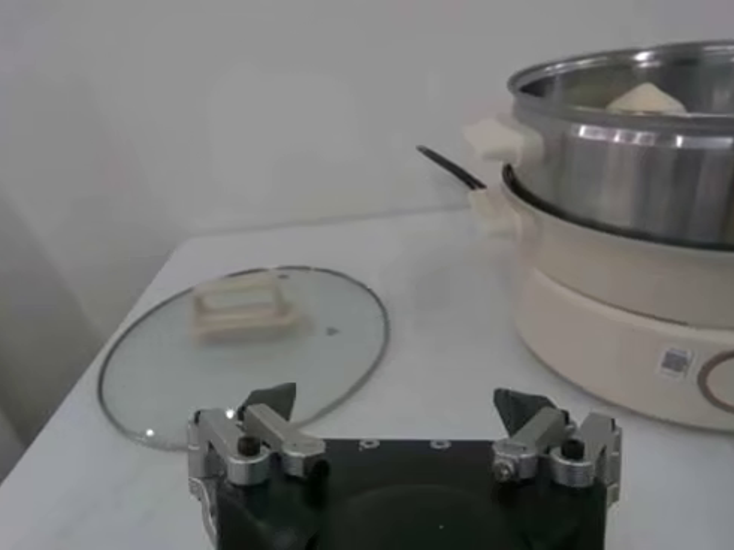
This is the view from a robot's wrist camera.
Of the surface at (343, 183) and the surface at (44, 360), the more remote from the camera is the surface at (44, 360).
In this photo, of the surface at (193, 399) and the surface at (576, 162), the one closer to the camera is the surface at (576, 162).
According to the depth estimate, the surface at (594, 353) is 35.4cm from the camera.
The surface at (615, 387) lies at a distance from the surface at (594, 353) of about 2.9cm.
